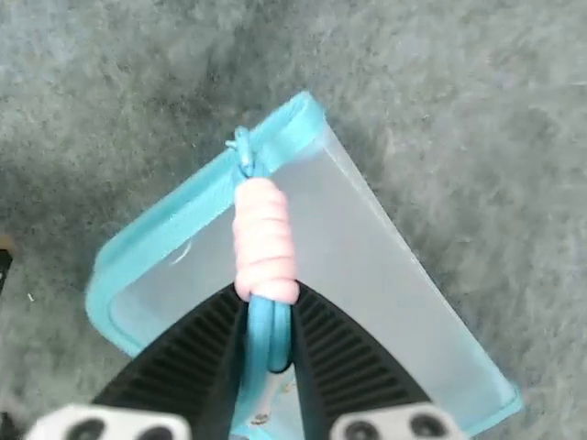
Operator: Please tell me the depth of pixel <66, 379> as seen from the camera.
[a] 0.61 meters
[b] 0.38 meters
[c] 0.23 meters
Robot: [c] 0.23 meters
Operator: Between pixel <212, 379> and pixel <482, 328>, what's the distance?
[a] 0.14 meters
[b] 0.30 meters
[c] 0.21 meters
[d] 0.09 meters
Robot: [c] 0.21 meters
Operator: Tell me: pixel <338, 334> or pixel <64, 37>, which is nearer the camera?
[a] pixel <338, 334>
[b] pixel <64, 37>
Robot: [a] pixel <338, 334>
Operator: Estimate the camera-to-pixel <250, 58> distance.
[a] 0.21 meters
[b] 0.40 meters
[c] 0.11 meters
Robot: [a] 0.21 meters
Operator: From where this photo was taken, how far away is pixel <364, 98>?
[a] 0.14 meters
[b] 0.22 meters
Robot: [b] 0.22 meters
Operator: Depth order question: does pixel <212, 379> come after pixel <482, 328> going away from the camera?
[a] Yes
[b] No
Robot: [b] No
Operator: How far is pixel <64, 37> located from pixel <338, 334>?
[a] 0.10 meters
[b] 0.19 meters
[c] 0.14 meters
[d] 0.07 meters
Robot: [b] 0.19 meters
